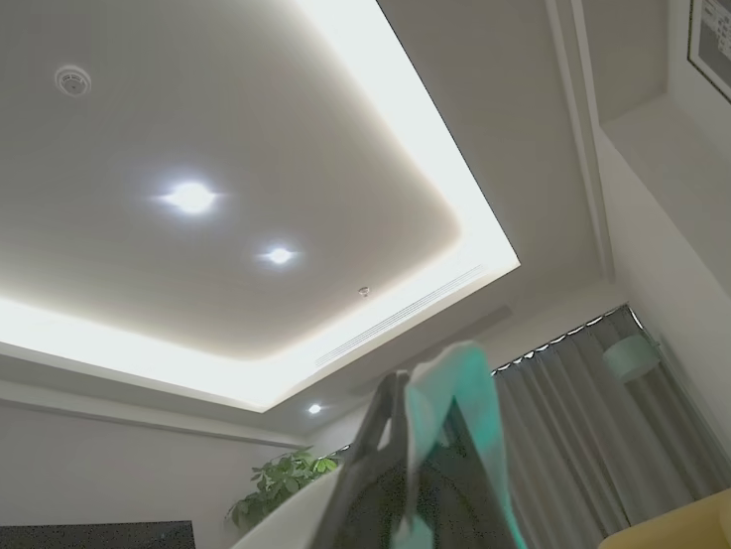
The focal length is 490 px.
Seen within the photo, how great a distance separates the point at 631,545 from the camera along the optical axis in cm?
218.3

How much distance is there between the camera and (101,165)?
2.061 meters

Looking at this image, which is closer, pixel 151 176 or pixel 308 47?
pixel 308 47

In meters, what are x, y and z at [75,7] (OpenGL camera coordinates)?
(-0.868, 0.797, -1.647)

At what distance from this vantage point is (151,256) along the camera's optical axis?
2.489 meters

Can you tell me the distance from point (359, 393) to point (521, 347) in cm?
136.0

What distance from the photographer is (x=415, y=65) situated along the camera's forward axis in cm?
193.6

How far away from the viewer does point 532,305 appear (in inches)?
143.68

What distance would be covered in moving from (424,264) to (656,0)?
5.724 feet

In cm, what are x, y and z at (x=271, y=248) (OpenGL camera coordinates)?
(-48.5, 12.6, -264.9)

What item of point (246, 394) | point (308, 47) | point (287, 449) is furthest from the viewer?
point (287, 449)

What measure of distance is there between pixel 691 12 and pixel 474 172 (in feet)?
3.595

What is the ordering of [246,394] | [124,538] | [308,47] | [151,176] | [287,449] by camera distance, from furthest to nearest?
[287,449] → [246,394] → [124,538] → [151,176] → [308,47]

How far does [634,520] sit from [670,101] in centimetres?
253.6

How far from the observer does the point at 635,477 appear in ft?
9.760

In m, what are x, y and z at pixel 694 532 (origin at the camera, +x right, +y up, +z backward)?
(1.562, -1.211, -2.025)

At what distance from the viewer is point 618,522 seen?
2.907 metres

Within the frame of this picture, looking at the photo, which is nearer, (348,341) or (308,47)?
(308,47)

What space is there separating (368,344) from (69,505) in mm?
1928

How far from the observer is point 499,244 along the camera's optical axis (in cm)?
297.1

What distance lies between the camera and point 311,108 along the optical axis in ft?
6.789

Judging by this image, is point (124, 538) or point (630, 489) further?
point (630, 489)

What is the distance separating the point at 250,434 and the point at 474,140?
9.406 feet
